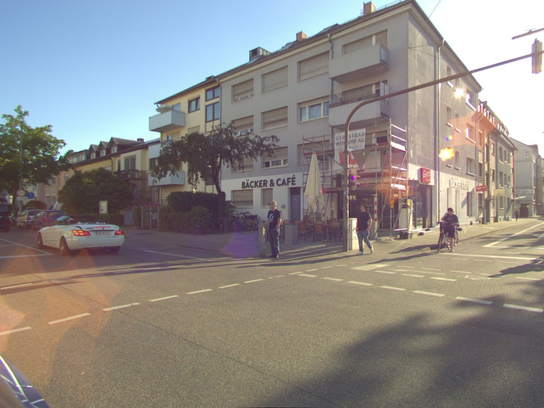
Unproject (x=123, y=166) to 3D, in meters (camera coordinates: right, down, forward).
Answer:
(-17.25, -4.21, 39.93)

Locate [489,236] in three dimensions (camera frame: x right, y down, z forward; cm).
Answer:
(1301, 187, 2007)

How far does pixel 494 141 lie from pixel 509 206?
11901 millimetres

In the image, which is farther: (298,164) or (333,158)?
(298,164)

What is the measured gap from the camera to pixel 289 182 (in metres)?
23.5

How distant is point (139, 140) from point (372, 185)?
42090 mm

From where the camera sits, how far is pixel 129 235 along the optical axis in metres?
11.5

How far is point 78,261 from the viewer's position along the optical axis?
9523 mm

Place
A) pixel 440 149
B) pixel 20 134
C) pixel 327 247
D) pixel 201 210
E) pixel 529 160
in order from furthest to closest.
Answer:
pixel 529 160, pixel 20 134, pixel 440 149, pixel 201 210, pixel 327 247

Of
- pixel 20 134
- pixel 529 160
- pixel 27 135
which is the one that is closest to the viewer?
pixel 20 134

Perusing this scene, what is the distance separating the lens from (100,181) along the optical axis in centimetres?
3201

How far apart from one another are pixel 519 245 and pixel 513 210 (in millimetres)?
41138

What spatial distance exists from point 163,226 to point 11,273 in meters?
13.6

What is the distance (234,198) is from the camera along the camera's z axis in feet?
91.2

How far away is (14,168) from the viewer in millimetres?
30391

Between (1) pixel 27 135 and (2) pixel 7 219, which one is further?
(1) pixel 27 135

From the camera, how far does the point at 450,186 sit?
2381 cm

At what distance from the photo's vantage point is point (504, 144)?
136 ft

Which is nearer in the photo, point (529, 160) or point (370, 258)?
point (370, 258)

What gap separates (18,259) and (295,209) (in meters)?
16.2

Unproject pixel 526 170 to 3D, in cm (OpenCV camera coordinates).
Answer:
(5381, -688, 7069)

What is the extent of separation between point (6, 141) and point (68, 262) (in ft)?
92.6

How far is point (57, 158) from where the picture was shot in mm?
33304
